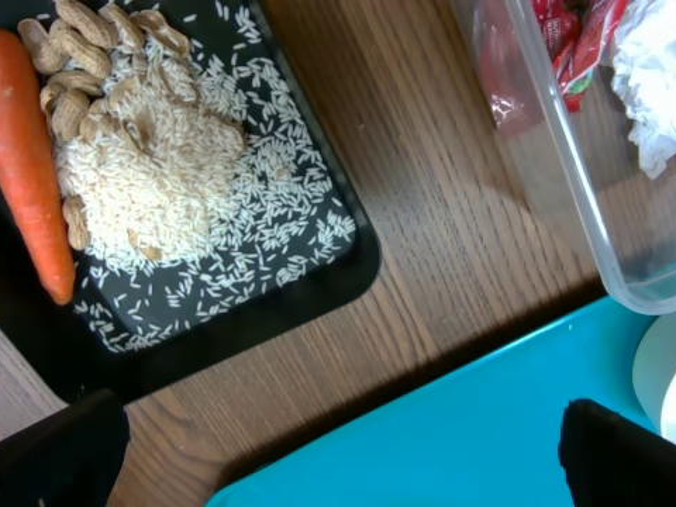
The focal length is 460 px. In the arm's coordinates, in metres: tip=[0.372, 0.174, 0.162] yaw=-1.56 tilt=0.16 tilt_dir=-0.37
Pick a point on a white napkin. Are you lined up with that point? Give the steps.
White napkin: pixel (673, 33)
Going straight down, the gripper lands at: (326, 225)
Offset right in the picture ≈ 0.155 m
Offset up in the picture ≈ 0.095 m
Picture right, in the arm's axes = (cos(yaw), sin(yaw)) = (cos(-1.56), sin(-1.56)) = (0.011, -1.000)
Picture up, in the arm's axes = (-sin(yaw), cos(yaw)) = (1.000, 0.011)
Move = offset right × picture right + offset up × picture up = 0.155 × (0.011, -1.000) + 0.095 × (1.000, 0.011) = (0.097, -0.154) m
New position = tip + move = (0.372, 0.174) + (0.097, -0.154) = (0.469, 0.020) m
Length of the move = √(0.097² + (-0.154)²) = 0.182 m
Lined up (within 0.02 m)? 0.182 ≥ 0.02, so no
